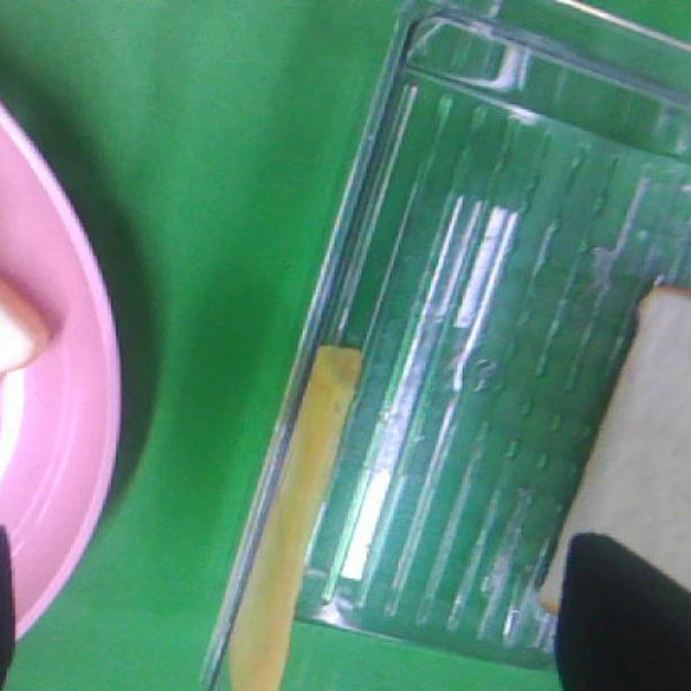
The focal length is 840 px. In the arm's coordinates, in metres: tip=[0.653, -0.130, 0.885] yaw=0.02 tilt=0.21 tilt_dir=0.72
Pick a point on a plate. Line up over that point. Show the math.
Plate: at (27, 463)
Going straight down, the gripper lands at: (214, 385)
Error right in the picture: about -0.051 m
Error up in the picture: about -0.018 m
Picture right, in the arm's axes = (cos(yaw), sin(yaw)) = (cos(0.02), sin(0.02)) = (1.000, 0.020)
Picture up, in the arm's axes = (-sin(yaw), cos(yaw)) = (-0.020, 1.000)
Move = error right * picture right + error up * picture up = -0.051 * (1.000, 0.020) + (-0.018) * (-0.020, 1.000) = (-0.051, -0.019) m
Target = tip + move = (0.653, -0.130) + (-0.051, -0.019) = (0.602, -0.149) m
Length of the move = sqrt((-0.051)^2 + (-0.019)^2) = 0.054 m
Lined up before the move (within 0.02 m)? 0.054 >= 0.02, so no
